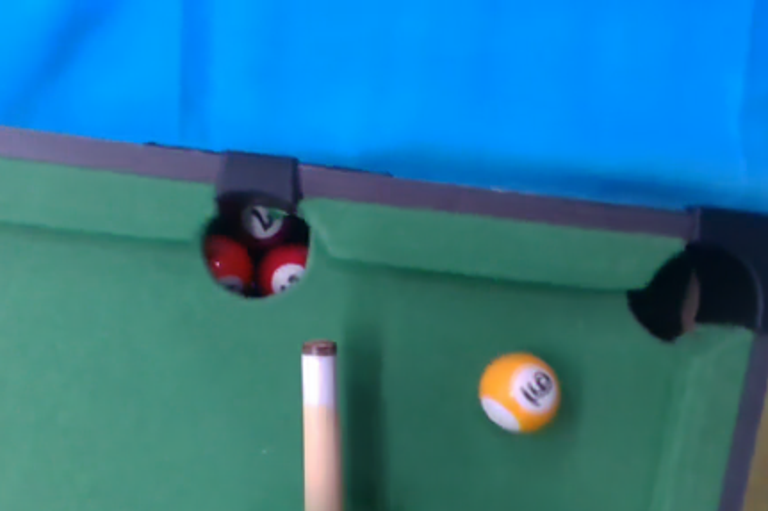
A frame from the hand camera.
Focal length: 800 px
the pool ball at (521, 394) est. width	0.025 m
